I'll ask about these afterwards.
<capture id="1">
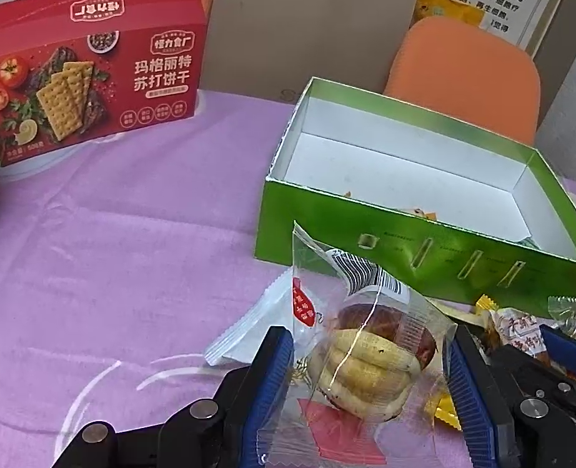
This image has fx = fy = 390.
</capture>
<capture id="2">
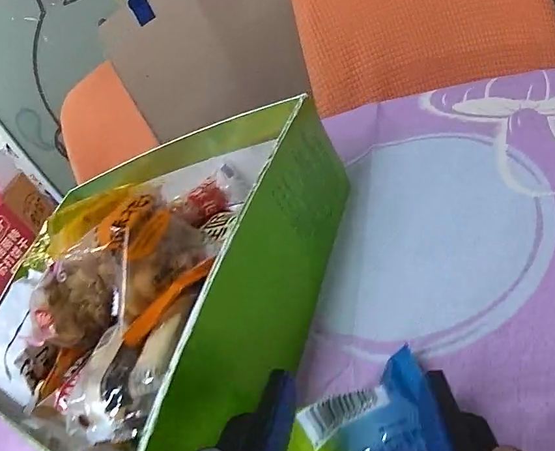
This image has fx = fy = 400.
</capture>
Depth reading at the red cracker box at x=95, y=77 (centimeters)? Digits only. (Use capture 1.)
31.6

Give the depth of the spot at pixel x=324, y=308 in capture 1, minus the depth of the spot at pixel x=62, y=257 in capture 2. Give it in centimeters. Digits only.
-9.3

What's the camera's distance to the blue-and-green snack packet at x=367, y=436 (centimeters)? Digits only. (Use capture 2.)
11.3

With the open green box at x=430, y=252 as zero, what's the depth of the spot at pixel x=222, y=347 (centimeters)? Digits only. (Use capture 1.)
-5.4

